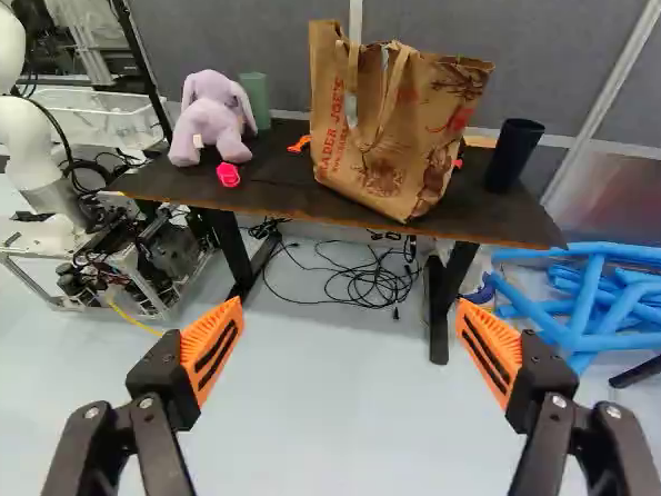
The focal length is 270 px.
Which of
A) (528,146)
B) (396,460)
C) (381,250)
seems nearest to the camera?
(528,146)

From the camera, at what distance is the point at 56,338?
1130mm

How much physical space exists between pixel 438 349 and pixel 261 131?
3.418 feet

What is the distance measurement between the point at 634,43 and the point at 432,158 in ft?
2.77

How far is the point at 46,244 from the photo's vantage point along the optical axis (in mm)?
890

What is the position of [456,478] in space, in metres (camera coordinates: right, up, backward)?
(0.364, -0.670, -0.727)

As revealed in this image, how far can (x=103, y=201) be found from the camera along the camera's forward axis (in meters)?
0.95

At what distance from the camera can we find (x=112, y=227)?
94.2cm

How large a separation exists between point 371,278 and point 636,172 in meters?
1.15

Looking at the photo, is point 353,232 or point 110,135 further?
point 353,232

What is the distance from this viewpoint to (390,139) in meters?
0.53

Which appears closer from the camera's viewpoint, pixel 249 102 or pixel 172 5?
pixel 249 102

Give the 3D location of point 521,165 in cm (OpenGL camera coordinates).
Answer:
(46.2, 20.0, -60.7)

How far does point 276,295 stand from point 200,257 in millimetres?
413

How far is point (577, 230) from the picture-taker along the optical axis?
1.14 metres

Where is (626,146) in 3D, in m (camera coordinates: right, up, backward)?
(1.102, 0.381, -0.885)

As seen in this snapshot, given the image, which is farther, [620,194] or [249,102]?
[620,194]

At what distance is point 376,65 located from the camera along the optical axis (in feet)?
1.59

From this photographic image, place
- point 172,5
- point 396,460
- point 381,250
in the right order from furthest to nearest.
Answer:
point 381,250, point 172,5, point 396,460

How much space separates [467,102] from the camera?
1.348 feet

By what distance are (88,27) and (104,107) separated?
11.303 feet

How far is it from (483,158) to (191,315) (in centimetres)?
129.4

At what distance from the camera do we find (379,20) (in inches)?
33.18
